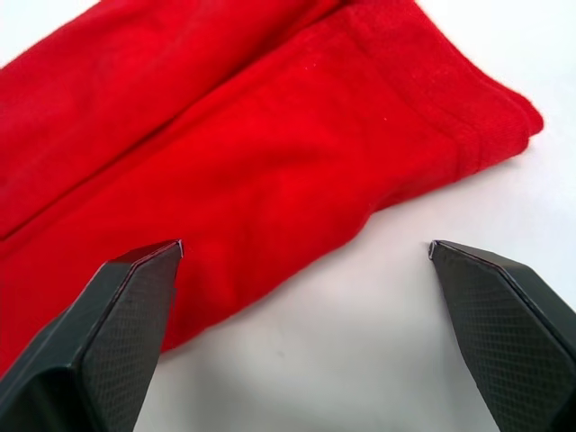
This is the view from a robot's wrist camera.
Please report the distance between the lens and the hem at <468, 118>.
9.9cm.
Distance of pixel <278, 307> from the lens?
10.7cm.
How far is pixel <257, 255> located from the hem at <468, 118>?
7.1cm.
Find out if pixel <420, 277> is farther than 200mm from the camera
Nope.
